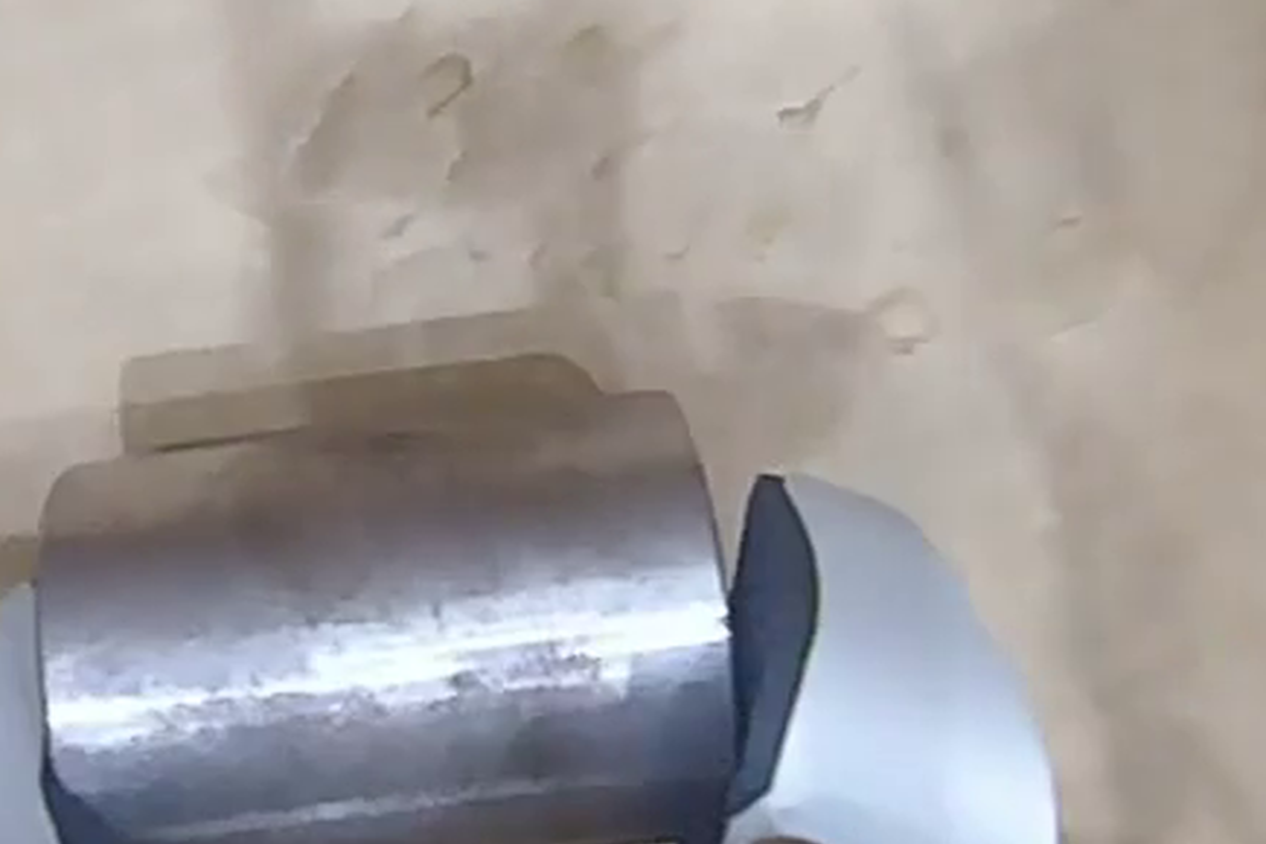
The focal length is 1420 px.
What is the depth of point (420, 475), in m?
0.107
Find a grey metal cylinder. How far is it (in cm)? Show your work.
Pixel: (304, 653)
Edge pixels: (42, 689), (726, 607)
Apparent size = sqrt((726 - 42)^2 + (689 - 607)^2) = 689 px
Real size: about 4.9 cm
Distance = focal length * real size / apparent size = 1420 * 4.9 / 689 = 10.1 cm
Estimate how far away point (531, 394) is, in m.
0.137
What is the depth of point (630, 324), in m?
0.134
